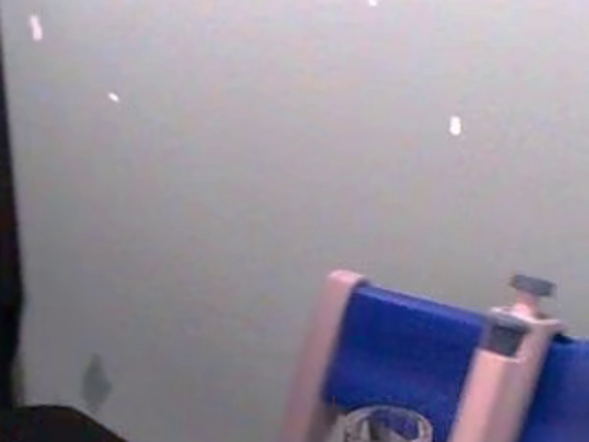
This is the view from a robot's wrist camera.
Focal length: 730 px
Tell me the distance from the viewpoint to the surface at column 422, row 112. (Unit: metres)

Looks like 0.499 m.

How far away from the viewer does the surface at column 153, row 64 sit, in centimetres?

Maybe 73.6 cm.

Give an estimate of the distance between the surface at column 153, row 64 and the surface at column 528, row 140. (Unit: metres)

It's about 0.416 m.

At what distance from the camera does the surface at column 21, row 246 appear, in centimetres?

The depth is 99.1 cm.

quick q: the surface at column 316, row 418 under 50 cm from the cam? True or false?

true

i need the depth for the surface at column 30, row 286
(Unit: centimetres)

97.5 cm, roughly.

